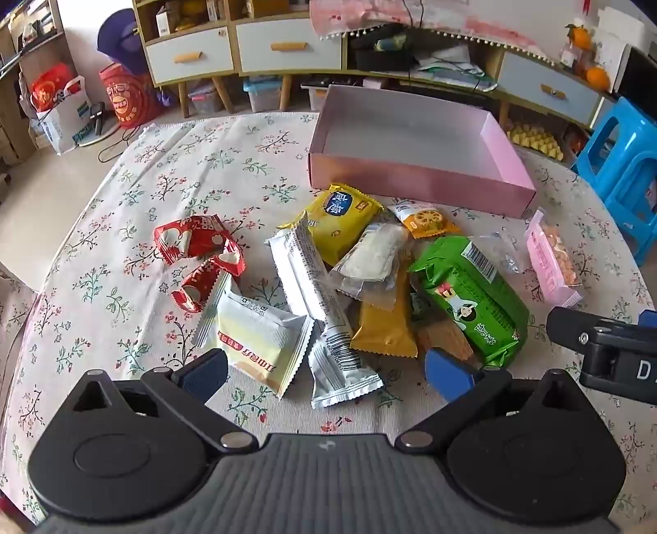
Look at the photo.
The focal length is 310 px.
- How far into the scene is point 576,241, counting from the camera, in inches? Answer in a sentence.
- The z-distance from the camera to point 576,241 is 11.3 in.
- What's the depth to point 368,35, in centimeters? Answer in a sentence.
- Point 368,35 is at a depth of 73.6 cm.
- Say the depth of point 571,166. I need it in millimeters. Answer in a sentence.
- Point 571,166 lies at roughly 834 mm from the camera.
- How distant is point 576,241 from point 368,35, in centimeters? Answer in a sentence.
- The real-world distance between point 368,35 and point 576,241 is approximately 87.1 cm.
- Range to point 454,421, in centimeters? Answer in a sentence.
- Point 454,421 appears at a camera distance of 6.5 cm.
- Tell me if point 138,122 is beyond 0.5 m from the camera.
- yes
